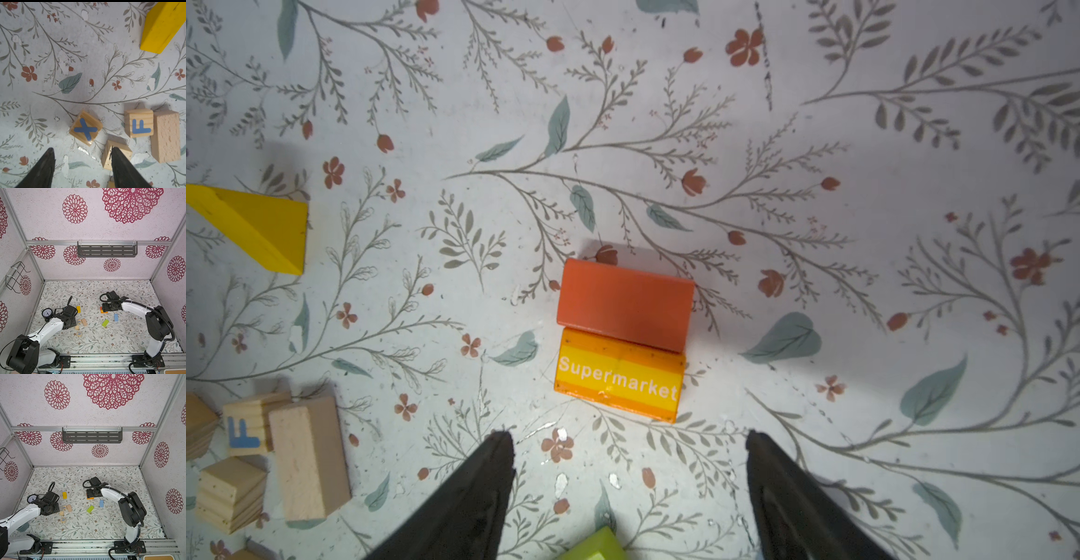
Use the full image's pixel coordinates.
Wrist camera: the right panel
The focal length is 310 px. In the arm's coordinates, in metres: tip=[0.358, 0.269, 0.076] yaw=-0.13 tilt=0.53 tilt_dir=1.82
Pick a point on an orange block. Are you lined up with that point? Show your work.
Orange block: pixel (624, 303)
Where the gripper would land: (648, 399)
Offset right in the image ≈ -0.010 m
Offset up in the image ≈ 0.039 m
Image right, in the arm's axes = (cos(yaw), sin(yaw)) = (cos(-0.13), sin(-0.13)) = (0.992, -0.130)
Image up, in the arm's axes = (-sin(yaw), cos(yaw)) = (0.130, 0.992)
Move = offset right * image right + offset up * image up = -0.010 * (0.992, -0.130) + 0.039 * (0.130, 0.992) = (-0.005, 0.040) m
New position = tip + move = (0.358, 0.269) + (-0.005, 0.040) = (0.353, 0.309) m
Distance to move = sqrt((-0.005)^2 + 0.040^2) = 0.040 m
Lined up (within 0.02 m)? 0.040 >= 0.02, so no
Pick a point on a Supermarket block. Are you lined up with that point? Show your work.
Supermarket block: pixel (618, 377)
Where the gripper would land: (648, 399)
Offset right in the image ≈ -0.013 m
Offset up in the image ≈ 0.007 m
Image right, in the arm's axes = (cos(yaw), sin(yaw)) = (cos(-0.13), sin(-0.13)) = (0.992, -0.130)
Image up, in the arm's axes = (-sin(yaw), cos(yaw)) = (0.130, 0.992)
Move = offset right * image right + offset up * image up = -0.013 * (0.992, -0.130) + 0.007 * (0.130, 0.992) = (-0.012, 0.009) m
New position = tip + move = (0.358, 0.269) + (-0.012, 0.009) = (0.346, 0.278) m
Distance to move = sqrt((-0.012)^2 + 0.009^2) = 0.015 m
Lined up (within 0.02 m)? 0.015 < 0.02, so yes
